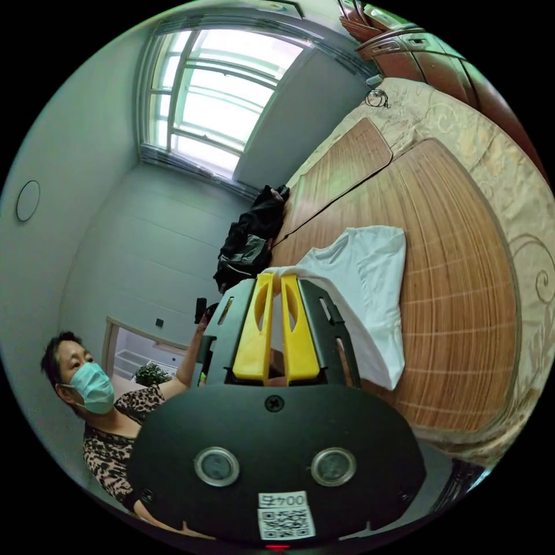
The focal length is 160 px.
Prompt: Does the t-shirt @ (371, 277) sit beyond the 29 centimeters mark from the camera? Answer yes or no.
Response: yes

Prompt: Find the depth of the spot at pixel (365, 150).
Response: 62.5 centimeters

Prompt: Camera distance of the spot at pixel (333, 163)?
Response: 89.3 centimeters

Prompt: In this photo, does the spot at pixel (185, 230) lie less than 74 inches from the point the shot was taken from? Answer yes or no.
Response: no

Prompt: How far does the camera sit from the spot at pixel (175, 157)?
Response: 217.2 centimeters

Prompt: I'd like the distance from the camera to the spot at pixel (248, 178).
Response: 263.8 centimeters

